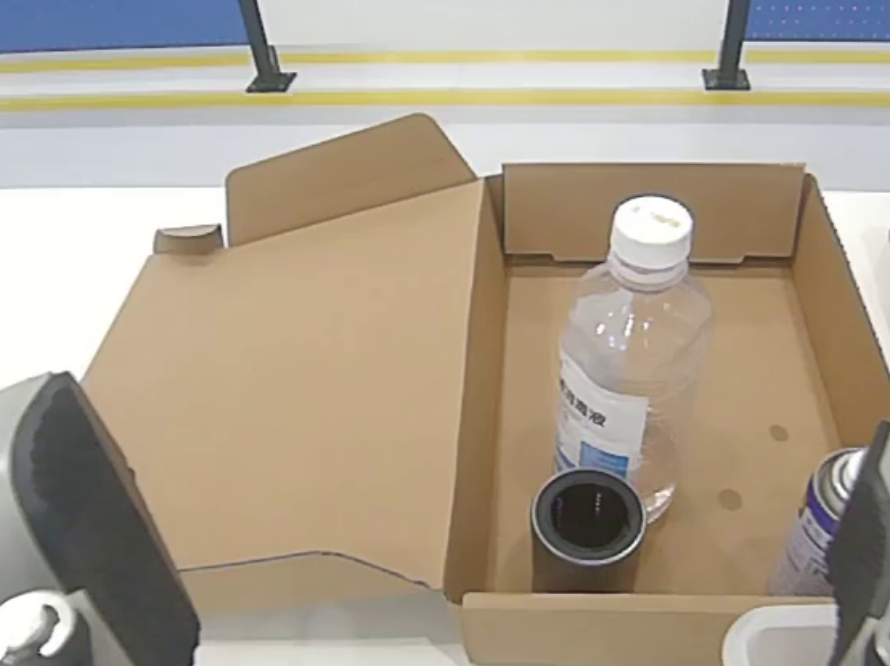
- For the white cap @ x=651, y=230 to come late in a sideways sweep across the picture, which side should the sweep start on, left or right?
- left
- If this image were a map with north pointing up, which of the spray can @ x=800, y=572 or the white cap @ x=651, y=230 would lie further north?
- the white cap
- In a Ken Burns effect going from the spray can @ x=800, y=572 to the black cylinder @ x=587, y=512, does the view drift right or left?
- left
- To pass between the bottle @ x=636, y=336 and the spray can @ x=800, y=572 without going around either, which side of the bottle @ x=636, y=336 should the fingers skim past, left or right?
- right
